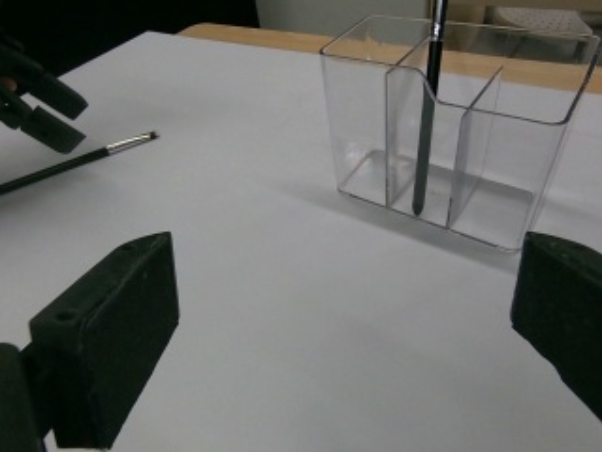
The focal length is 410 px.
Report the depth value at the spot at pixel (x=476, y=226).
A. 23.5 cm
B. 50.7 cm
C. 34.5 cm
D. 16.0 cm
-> A
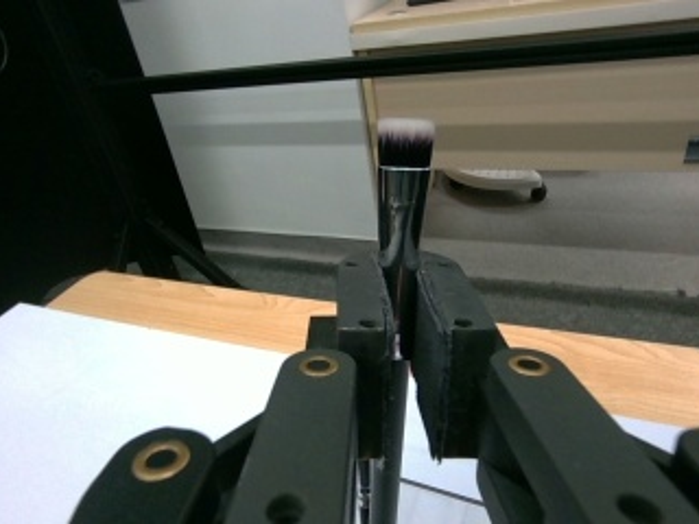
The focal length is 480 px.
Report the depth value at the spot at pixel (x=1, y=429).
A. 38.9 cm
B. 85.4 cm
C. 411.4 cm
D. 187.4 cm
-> A
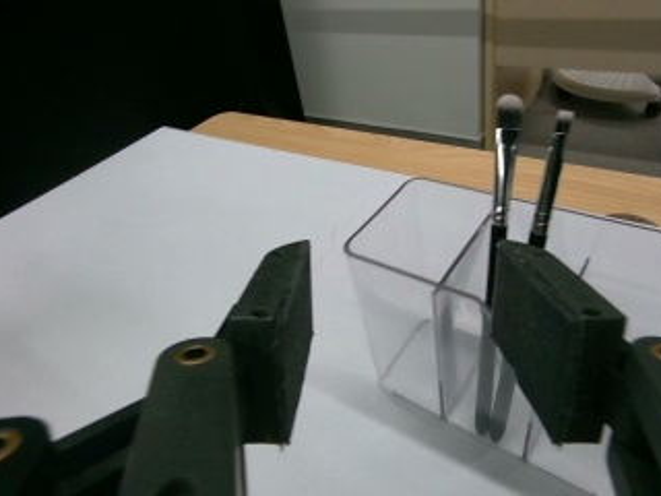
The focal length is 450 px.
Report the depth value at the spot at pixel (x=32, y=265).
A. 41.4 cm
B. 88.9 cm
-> A
